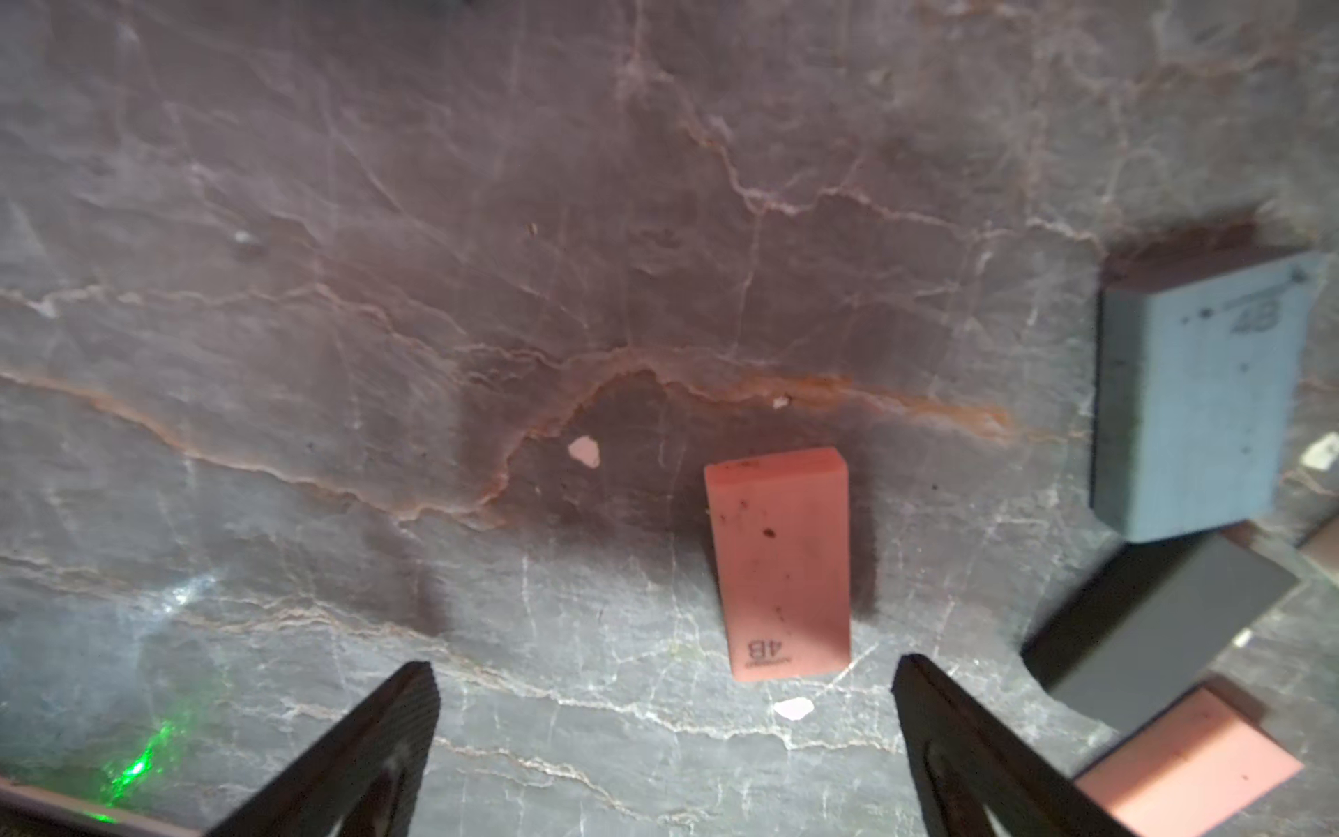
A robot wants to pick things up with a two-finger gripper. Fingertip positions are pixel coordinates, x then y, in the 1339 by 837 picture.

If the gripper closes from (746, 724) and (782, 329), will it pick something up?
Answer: Yes

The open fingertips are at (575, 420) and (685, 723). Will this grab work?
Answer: No

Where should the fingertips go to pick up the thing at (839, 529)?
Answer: [[662, 577], [892, 543]]

